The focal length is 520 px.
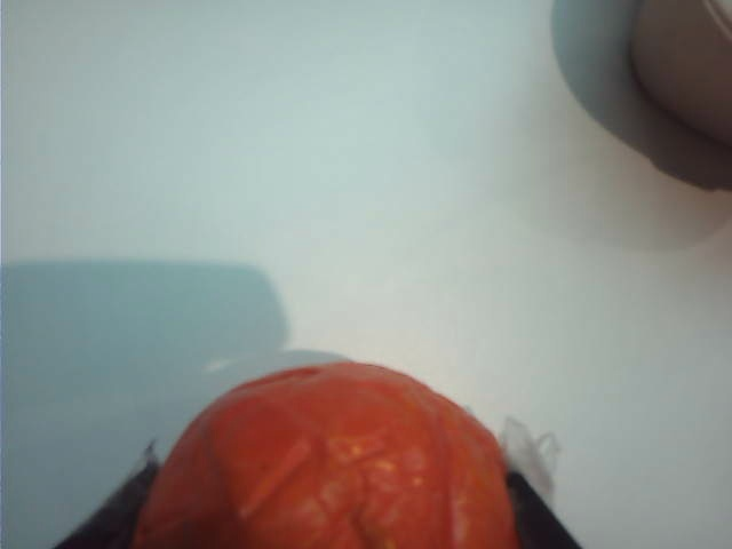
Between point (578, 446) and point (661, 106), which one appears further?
point (661, 106)

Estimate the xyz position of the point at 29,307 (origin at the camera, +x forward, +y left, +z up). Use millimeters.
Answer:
(130, 86, -8)

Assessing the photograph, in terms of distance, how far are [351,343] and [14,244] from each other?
0.09m

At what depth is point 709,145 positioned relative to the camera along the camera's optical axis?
6.67 inches

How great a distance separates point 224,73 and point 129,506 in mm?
114

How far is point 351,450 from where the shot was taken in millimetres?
77

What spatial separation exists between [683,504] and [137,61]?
198 millimetres

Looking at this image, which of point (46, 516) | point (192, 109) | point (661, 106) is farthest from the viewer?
point (661, 106)

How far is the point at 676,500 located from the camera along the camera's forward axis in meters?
0.15

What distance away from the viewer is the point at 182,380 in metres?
0.13

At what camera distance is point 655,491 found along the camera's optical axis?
0.486 ft

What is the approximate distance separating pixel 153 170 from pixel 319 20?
0.07 m

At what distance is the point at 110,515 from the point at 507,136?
138mm

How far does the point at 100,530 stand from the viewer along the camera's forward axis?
0.08 meters

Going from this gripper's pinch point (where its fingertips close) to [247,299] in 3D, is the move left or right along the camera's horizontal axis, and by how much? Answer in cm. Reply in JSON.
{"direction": "left", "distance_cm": 2.5}

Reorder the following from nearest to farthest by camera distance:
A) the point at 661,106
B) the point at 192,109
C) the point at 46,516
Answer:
the point at 46,516, the point at 192,109, the point at 661,106

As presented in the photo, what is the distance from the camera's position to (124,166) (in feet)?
0.46

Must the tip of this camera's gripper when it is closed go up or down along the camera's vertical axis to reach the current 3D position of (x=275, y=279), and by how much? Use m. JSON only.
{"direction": "up", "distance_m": 0.037}

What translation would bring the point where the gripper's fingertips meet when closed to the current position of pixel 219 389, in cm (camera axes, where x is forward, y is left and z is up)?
(3.9, 3.1, 0.9)

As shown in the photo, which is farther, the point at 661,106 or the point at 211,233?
the point at 661,106

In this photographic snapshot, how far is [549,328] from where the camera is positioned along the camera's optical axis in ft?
0.49

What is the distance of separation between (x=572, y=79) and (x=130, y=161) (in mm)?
134

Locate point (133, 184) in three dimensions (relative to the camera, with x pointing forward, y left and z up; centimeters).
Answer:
(13.9, 6.4, 2.4)

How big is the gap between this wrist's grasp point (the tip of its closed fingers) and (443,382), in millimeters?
57

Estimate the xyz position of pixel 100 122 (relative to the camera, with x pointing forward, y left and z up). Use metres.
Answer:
(0.140, 0.074, 0.041)

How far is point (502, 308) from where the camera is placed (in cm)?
14.9
